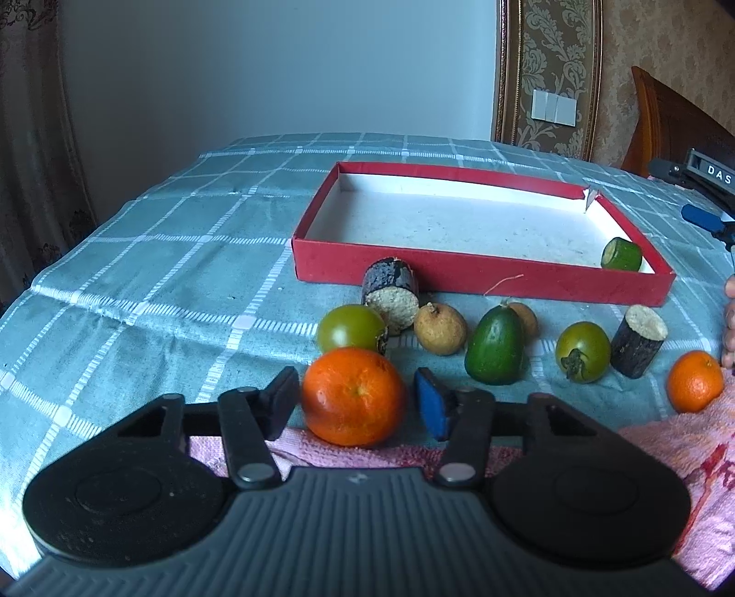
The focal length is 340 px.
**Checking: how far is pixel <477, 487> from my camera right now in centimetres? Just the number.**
6

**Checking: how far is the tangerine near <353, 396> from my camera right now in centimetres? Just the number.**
12

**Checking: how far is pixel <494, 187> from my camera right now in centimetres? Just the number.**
36

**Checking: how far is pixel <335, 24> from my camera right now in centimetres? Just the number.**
67

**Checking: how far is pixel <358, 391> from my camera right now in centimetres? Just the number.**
13

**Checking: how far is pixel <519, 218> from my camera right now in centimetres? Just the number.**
33

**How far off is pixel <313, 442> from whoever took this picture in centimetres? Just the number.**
13

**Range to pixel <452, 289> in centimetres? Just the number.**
22

